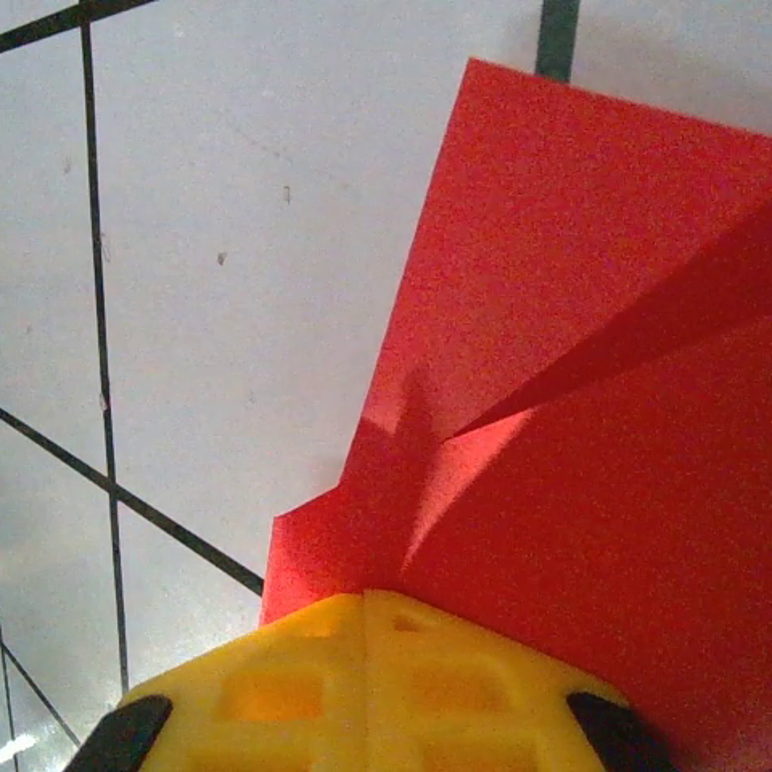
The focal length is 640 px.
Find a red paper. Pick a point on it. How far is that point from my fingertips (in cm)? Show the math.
Where the fingertips would meet: at (364, 627), depth: about 9.3 cm
Red paper: at (605, 462), depth: about 6.2 cm
Ahead = object depth - fingertip depth = 6.2 - 9.3 = -3.1 cm
Right of the fingertips: about 2.3 cm
Down from the fingertips: about -2.8 cm
Straight-line distance = sqrt(ahead^2 + right^2 + down^2) = sqrt((-3.1)^2 + 2.3^2 + (-2.8)^2) = 4.8 cm
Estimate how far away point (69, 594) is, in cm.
18.1
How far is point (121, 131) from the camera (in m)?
0.120
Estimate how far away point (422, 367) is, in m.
0.076
